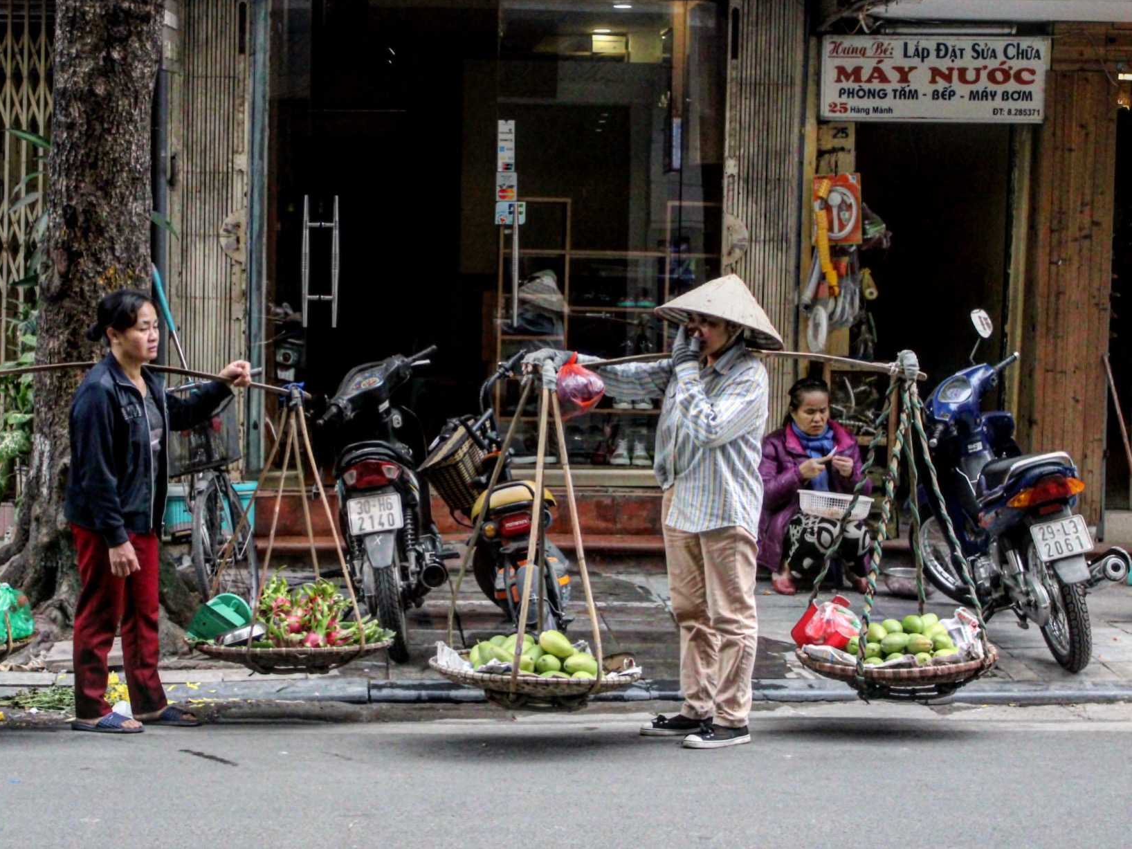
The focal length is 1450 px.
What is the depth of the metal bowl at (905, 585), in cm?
848.4
